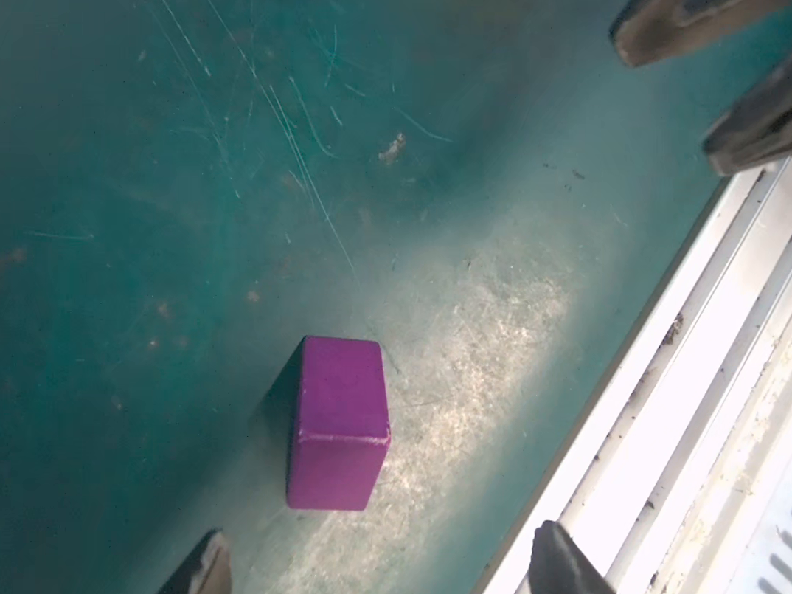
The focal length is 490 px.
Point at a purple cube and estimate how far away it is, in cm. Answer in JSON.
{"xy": [339, 427], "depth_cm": 15.2}
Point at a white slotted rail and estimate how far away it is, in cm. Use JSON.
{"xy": [715, 389], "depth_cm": 21.8}
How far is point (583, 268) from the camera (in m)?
0.209
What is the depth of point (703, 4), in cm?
11.7
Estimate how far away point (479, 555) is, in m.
0.188
